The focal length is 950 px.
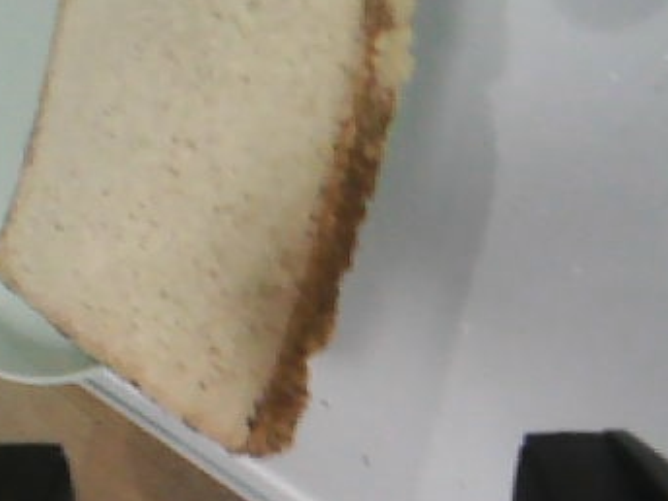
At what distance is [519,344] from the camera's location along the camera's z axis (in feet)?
0.648

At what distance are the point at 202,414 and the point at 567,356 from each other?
0.238ft

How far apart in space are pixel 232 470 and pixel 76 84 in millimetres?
104

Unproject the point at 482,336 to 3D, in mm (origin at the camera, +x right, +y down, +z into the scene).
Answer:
(31, 18, 202)

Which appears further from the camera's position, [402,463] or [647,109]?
[402,463]

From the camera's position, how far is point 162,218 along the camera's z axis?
20.5 centimetres

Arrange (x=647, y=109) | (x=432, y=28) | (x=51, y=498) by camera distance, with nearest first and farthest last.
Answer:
(x=51, y=498) < (x=647, y=109) < (x=432, y=28)

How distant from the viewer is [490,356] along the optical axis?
20.1 cm

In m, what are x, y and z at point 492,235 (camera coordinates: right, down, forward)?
(0.033, -0.003, 0.202)

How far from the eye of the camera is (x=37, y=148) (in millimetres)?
241

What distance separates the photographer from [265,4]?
19.1 cm

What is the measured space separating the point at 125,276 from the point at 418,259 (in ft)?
0.213

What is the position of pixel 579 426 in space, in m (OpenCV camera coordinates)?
(0.048, 0.034, 0.190)

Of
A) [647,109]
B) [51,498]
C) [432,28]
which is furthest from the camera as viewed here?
[432,28]

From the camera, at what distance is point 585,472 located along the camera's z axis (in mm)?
104

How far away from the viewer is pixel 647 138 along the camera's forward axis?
0.607 ft

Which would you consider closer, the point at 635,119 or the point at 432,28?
the point at 635,119

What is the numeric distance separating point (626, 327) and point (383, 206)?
59mm

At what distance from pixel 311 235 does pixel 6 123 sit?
0.476ft

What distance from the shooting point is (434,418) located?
0.208m

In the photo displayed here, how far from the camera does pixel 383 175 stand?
0.712 ft

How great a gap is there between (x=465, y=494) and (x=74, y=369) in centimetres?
10.9

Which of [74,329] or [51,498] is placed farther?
[74,329]
